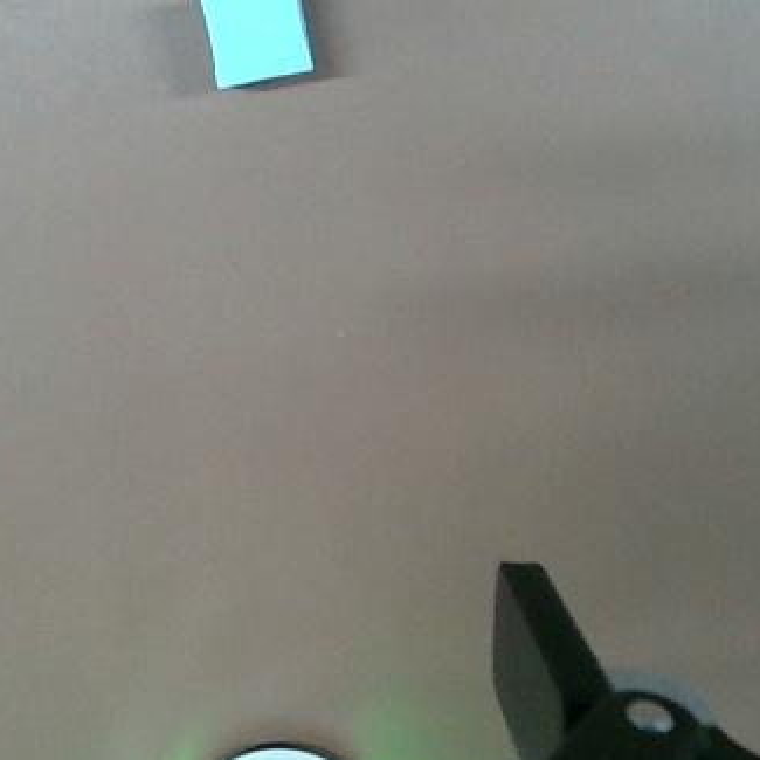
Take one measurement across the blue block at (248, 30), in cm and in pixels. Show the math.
True span ≈ 5.5 cm
Edge pixels: (212, 38), (301, 20)
Span in pixels = √((301 − 212)² + (38 − 20)²) = 91 px
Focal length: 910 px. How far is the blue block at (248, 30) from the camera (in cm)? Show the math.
Distance from the camera = focal length × true span ÷ span in pixels = 910 × 5.5 ÷ 91 = 55.0 cm
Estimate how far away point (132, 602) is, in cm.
68.3
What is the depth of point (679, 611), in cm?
66.8
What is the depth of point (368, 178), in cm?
61.1
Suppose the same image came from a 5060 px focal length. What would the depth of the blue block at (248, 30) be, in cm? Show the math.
Distance from the camera = focal length × true span ÷ span in pixels = 5060 × 5.5 ÷ 91 = 305.8 cm
